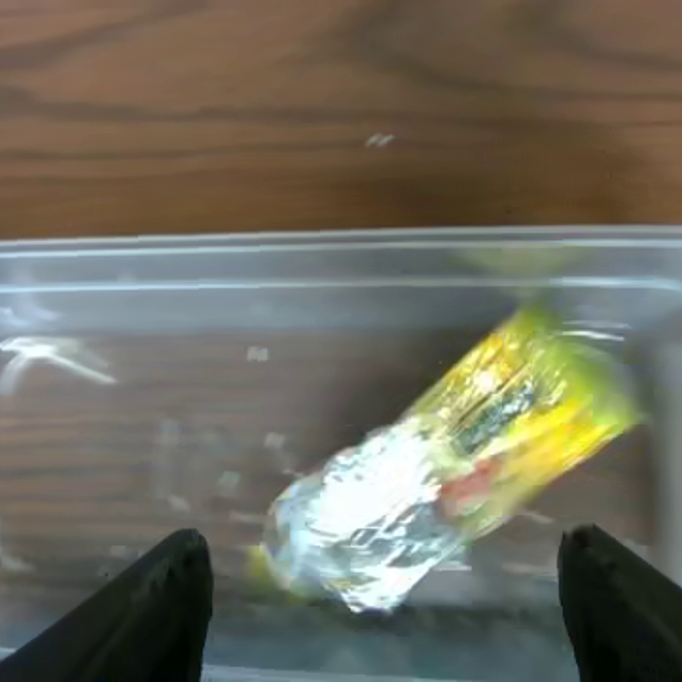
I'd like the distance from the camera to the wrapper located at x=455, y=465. 209 millimeters
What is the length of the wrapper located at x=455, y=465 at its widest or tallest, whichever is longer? 156 millimeters
